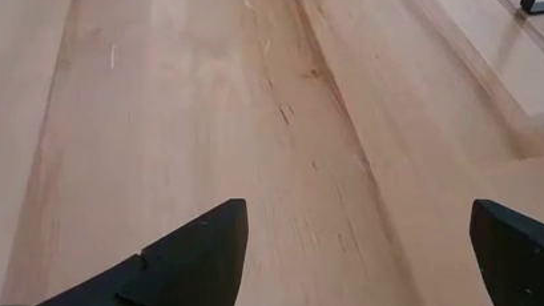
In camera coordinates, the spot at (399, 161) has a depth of 19.0 centimetres.
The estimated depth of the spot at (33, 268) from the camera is 16.2 centimetres.
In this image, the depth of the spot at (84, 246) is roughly 16.6 centimetres.
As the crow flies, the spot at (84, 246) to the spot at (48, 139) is 6.0 centimetres.
